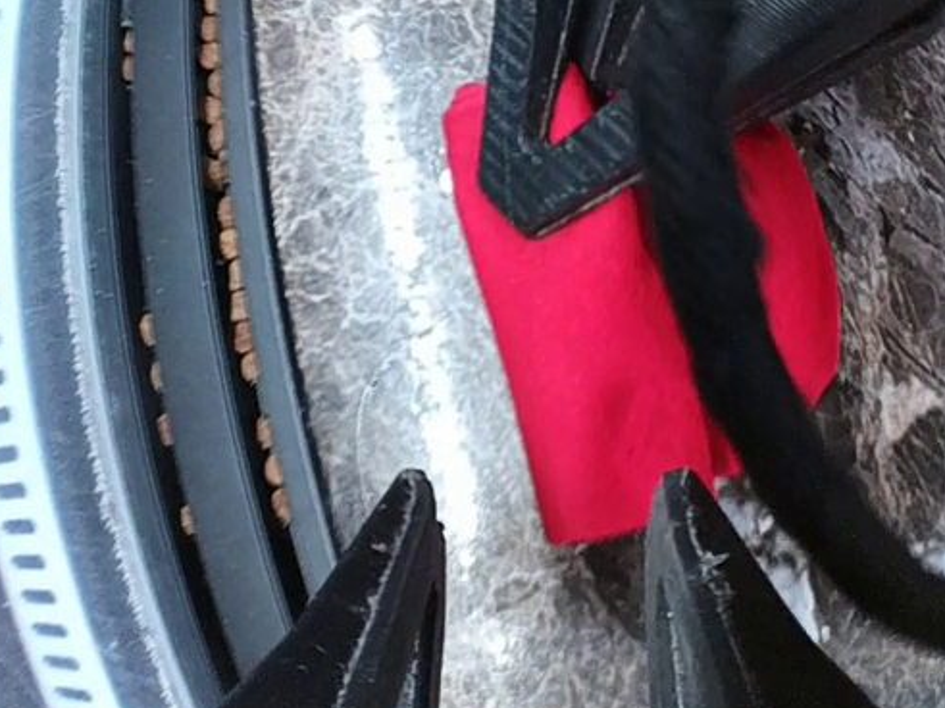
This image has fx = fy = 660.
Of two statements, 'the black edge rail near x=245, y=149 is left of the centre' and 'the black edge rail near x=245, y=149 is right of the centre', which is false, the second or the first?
the second
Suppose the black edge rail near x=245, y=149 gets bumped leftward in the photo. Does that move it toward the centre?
no
